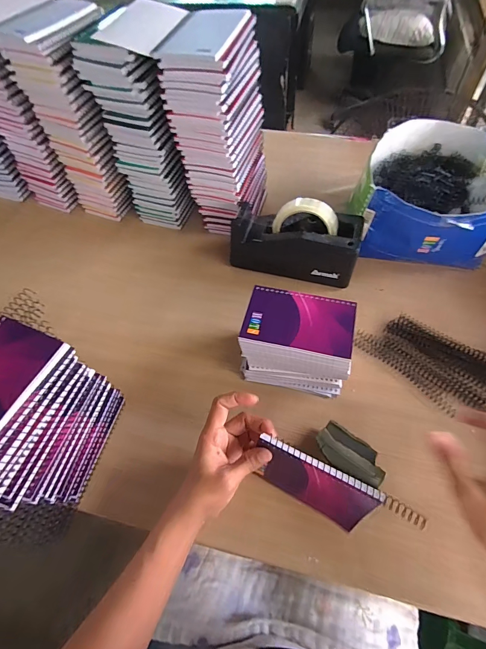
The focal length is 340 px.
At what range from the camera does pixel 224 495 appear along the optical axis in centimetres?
32.6

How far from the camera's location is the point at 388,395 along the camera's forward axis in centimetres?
44.7

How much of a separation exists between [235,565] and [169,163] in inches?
25.28

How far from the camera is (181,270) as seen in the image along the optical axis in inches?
23.42

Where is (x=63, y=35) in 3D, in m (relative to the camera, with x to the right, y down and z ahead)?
(-0.239, -0.385, 0.453)

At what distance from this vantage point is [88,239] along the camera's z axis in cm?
66.1

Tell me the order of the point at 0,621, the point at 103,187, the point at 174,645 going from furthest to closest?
the point at 0,621 > the point at 103,187 > the point at 174,645

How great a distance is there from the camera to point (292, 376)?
0.444 meters

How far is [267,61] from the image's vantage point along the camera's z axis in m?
1.845

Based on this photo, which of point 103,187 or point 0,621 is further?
point 0,621

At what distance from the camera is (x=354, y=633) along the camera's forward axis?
43.4 cm

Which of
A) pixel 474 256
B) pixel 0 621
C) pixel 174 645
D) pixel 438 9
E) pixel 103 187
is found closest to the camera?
pixel 174 645

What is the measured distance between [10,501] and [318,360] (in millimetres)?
325

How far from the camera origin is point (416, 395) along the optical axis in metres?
0.444

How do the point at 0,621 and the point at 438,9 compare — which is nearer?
the point at 0,621

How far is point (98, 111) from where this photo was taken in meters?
0.528

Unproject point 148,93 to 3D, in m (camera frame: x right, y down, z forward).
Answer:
(-0.128, -0.315, 0.461)

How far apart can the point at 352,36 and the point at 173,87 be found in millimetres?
2400

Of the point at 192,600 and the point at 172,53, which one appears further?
the point at 192,600

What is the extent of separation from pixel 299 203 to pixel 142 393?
35.2 cm

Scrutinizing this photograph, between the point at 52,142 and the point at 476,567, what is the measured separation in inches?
33.35

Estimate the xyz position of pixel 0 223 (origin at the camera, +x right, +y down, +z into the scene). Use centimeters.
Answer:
(-50.9, -21.1, 71.5)

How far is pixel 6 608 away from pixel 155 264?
1554 mm
